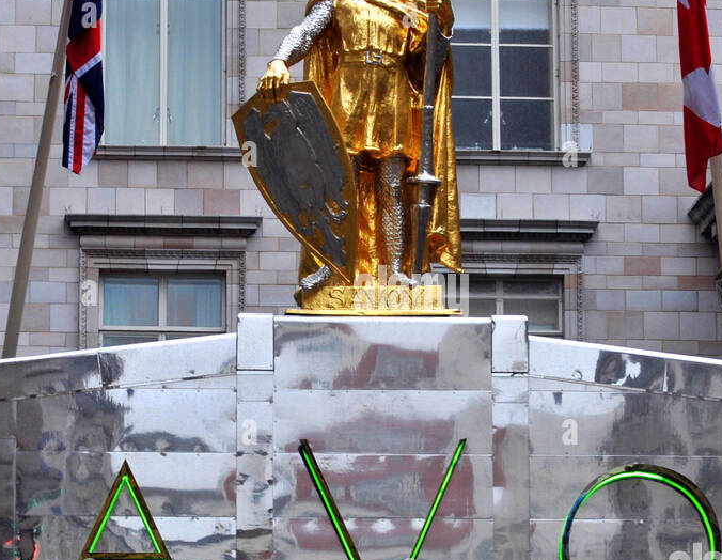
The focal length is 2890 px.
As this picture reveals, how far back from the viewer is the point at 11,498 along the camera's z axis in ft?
85.7

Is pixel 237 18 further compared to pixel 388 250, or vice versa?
pixel 237 18

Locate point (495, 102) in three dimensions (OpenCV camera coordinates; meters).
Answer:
(2.20, -2.92, 47.54)

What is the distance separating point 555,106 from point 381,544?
22326mm

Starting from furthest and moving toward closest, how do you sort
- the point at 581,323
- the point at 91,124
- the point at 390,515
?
the point at 581,323 → the point at 91,124 → the point at 390,515

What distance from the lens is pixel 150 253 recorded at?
153 ft

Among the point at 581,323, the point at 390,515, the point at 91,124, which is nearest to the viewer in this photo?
the point at 390,515

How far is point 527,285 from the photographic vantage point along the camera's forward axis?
4700cm

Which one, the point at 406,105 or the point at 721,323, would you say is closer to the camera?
the point at 406,105

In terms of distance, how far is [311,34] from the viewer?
91.5 ft

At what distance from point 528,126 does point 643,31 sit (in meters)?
2.48

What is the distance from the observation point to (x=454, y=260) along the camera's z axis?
27749 millimetres

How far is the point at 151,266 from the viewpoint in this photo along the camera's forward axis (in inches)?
1833

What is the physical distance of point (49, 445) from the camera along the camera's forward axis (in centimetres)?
2623

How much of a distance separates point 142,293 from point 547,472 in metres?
21.1

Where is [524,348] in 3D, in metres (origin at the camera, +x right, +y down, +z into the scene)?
(1.50, 0.63, 26.36)

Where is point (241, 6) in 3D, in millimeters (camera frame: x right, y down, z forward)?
(-1942, -4450, 47306)

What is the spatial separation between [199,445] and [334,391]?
132cm

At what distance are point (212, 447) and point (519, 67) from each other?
22432 mm

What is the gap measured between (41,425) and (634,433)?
5.39 meters

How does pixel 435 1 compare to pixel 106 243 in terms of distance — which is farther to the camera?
pixel 106 243

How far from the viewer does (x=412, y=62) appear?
2795 centimetres

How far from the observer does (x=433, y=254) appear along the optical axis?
27.6 metres
